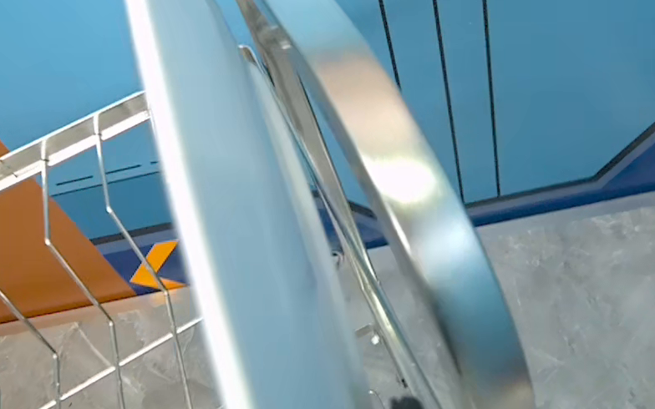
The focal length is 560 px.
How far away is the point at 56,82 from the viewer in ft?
1.377

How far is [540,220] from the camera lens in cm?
53.9

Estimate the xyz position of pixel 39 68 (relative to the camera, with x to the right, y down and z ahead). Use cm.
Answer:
(-20.9, -9.5, 41.0)

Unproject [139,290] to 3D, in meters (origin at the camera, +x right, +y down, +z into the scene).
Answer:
(-0.201, 0.081, 0.635)

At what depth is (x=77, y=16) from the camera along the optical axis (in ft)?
1.243

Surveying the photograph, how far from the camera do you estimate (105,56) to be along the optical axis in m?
0.403

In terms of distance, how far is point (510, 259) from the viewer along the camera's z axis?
526mm

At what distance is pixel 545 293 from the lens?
499mm

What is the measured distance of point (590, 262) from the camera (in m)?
0.503

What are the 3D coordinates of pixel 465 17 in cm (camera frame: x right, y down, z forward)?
(10.1, -12.8, 39.0)

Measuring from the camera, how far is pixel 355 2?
14.88 inches

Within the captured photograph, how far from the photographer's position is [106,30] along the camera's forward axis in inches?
15.25
